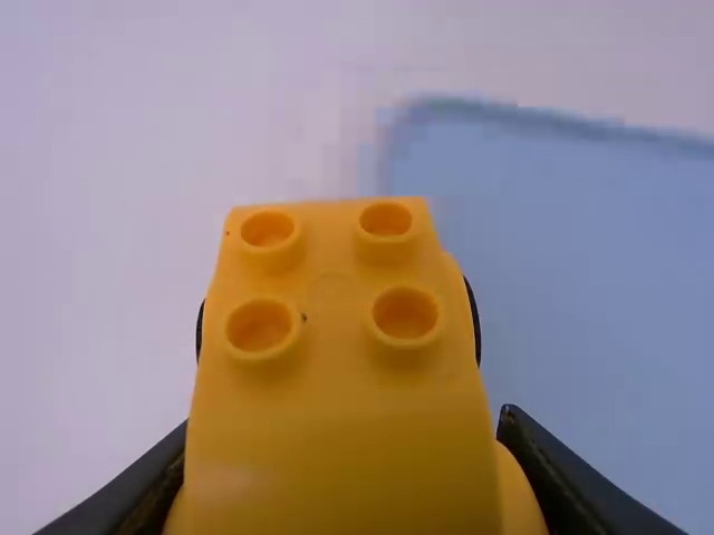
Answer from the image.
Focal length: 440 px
1. Can you tell how far the point at x=254, y=222 is from the camera?
about 3.1 in
2. The point at x=491, y=187 is how far from the camera?
about 8.7 in
3. Camera-to-point at x=55, y=357 range?
about 7.1 in
4. What depth does the camera see the point at x=521, y=429 at?
about 2.9 in
5. Which is closer to where the photo was taken from, the point at x=191, y=291 or the point at x=347, y=293?
the point at x=347, y=293
